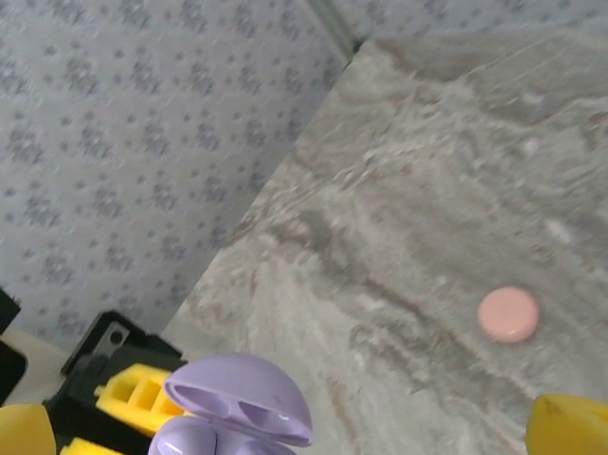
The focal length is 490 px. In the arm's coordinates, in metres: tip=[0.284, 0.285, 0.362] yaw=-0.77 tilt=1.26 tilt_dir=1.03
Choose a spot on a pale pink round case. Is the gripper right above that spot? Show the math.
Pale pink round case: pixel (509, 313)
Going straight down, the gripper lands: below the image
Error right in the image ≈ 0.008 m
Error up in the image ≈ 0.193 m
Image right, in the arm's axes = (cos(yaw), sin(yaw)) = (cos(-0.77), sin(-0.77)) = (0.718, -0.696)
Image up, in the arm's axes = (-sin(yaw), cos(yaw)) = (0.696, 0.718)
Move = error right · image right + error up · image up = 0.008 · (0.718, -0.696) + 0.193 · (0.696, 0.718) = (0.140, 0.133) m
Goal = tip + move = (0.284, 0.285) + (0.140, 0.133) = (0.424, 0.418) m
Length of the move = √(0.140² + 0.133²) = 0.193 m
Lined up (within 0.02 m)? 0.193 ≥ 0.02, so no
